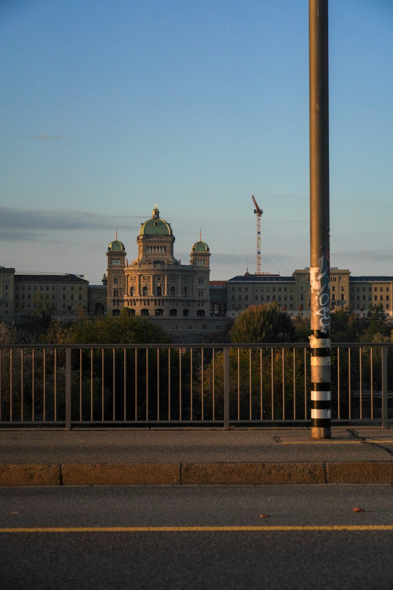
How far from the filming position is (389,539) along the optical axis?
500 centimetres

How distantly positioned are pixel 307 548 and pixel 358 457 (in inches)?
107

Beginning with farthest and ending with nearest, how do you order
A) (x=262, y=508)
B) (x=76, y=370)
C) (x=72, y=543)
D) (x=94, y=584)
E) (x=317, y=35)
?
(x=76, y=370)
(x=317, y=35)
(x=262, y=508)
(x=72, y=543)
(x=94, y=584)

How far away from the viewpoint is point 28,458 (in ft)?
24.3

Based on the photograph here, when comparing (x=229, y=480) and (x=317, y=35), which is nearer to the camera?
(x=229, y=480)

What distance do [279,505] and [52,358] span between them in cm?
3114

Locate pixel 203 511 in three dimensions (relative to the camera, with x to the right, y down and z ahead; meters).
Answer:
(0.06, 1.87, 5.84)

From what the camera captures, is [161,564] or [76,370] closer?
[161,564]

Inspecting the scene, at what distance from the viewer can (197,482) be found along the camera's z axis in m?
6.98

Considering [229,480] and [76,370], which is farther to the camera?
[76,370]

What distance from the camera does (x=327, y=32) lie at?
341 inches

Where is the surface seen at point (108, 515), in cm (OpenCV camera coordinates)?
(-75, 186, 572)

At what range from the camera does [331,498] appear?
6.26 metres

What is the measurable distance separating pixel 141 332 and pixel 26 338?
1367 centimetres

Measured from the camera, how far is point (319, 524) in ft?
17.7

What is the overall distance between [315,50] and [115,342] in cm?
5726

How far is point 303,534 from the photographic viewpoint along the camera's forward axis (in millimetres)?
5117

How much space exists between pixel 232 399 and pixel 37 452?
64.1 ft

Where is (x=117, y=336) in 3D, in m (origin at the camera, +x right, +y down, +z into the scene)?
(-7.69, 4.03, 65.69)

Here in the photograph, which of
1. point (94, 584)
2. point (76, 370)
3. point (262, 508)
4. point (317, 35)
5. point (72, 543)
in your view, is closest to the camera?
point (94, 584)

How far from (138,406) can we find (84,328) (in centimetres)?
3118

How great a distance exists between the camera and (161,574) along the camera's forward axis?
431cm

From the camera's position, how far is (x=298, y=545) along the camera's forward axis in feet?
16.0
